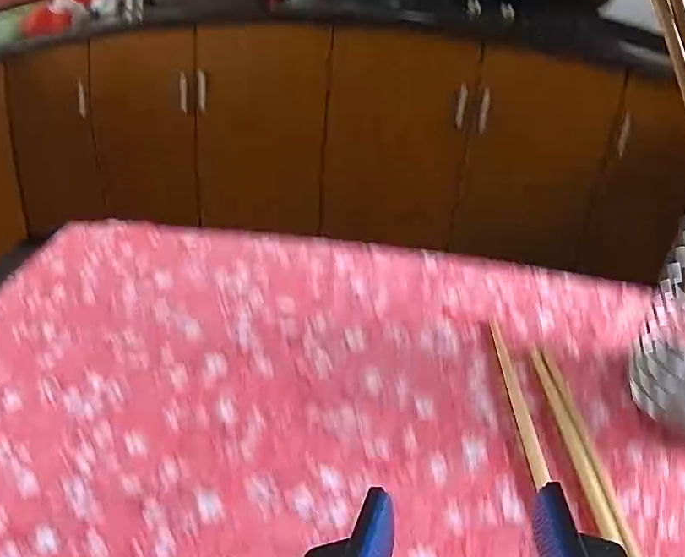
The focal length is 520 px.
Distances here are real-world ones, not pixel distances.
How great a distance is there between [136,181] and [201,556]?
152.1cm

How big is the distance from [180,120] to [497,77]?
85.6 centimetres

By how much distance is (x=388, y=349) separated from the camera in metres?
0.287

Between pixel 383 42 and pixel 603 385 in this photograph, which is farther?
pixel 383 42

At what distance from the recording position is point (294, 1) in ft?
4.734

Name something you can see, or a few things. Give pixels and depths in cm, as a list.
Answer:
- red floral tablecloth [148,429]: 23.3 cm

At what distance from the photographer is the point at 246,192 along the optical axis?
1484 mm

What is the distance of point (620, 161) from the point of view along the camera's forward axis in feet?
4.037

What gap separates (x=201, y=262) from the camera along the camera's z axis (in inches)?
14.21

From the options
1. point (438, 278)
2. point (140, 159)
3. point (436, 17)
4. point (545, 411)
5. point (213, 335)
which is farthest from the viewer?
point (140, 159)

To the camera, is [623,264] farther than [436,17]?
Yes

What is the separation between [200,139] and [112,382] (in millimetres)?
1273

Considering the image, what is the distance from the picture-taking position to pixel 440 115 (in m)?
1.278

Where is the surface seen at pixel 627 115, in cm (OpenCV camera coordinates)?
(70.4, -45.5, 116.5)

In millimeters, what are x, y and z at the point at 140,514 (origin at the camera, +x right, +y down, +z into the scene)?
(-90, 92, 192)

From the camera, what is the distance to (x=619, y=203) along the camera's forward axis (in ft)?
4.242

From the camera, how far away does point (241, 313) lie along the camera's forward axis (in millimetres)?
312

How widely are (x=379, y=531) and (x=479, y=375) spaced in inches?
7.33
